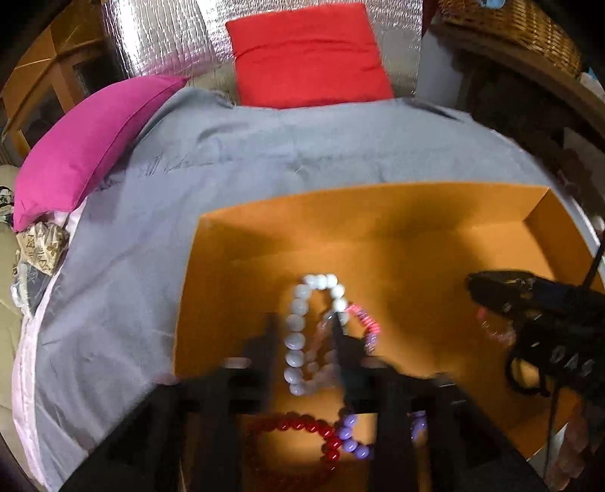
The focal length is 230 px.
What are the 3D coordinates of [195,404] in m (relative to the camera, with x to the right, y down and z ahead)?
(-0.037, 0.049, 0.062)

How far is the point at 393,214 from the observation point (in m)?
0.17

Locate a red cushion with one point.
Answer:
[306, 57]

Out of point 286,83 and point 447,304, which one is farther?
point 286,83

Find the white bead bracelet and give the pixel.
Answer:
[299,329]

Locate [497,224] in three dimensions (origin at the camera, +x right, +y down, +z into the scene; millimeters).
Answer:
(216, -39, 188)

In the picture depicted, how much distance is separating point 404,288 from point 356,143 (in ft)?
0.76

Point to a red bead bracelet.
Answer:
(303, 424)

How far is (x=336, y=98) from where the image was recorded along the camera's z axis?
0.45 metres

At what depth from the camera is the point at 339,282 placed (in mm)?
180

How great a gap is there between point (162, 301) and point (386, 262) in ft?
0.68

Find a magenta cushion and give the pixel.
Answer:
[95, 144]

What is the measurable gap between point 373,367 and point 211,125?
407 millimetres

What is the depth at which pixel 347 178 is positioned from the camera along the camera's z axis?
0.25 m

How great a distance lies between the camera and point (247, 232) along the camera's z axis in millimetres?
173

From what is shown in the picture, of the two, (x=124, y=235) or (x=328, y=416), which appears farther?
(x=124, y=235)

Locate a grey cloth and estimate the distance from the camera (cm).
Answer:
(265, 151), 30.3 cm

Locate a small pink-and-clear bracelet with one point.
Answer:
[367, 322]

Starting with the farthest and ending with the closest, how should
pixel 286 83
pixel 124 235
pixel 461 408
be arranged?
1. pixel 286 83
2. pixel 124 235
3. pixel 461 408

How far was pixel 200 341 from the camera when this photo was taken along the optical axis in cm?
12.9

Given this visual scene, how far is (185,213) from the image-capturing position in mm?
251

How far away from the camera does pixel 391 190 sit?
5.89 inches
